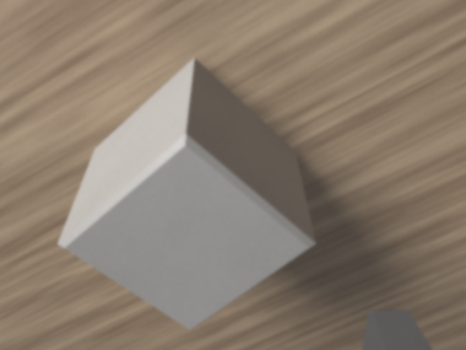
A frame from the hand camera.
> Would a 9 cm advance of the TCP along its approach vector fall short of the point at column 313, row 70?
no
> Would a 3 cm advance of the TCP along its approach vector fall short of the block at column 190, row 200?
no
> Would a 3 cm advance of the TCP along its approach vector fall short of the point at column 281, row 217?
no
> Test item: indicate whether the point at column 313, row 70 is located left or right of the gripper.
right
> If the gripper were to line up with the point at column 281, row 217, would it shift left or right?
right
